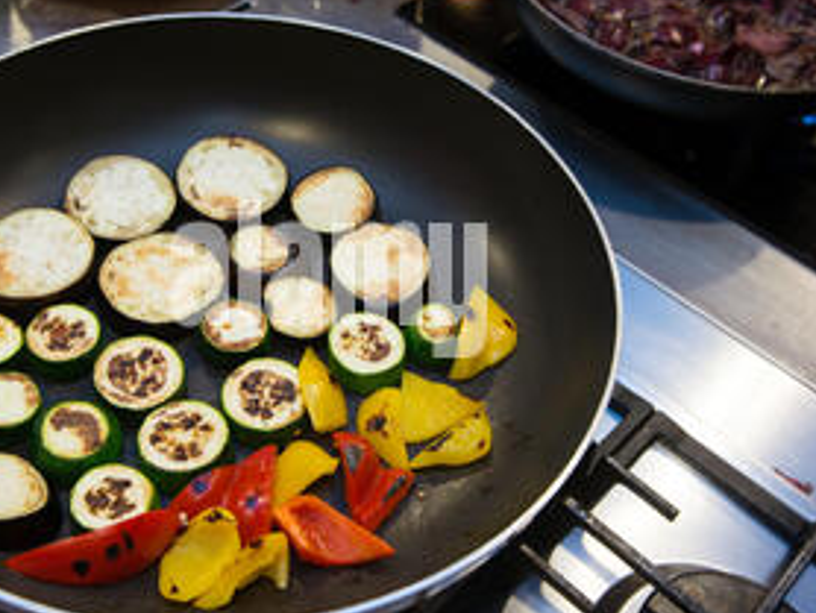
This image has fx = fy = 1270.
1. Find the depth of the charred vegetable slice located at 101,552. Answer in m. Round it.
0.56 metres
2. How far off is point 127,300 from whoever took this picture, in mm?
681 millimetres
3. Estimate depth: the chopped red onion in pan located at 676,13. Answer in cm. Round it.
76 centimetres
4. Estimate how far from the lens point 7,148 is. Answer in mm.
725 millimetres
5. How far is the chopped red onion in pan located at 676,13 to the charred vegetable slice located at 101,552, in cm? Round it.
46 centimetres
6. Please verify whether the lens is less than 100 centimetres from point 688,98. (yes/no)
Yes
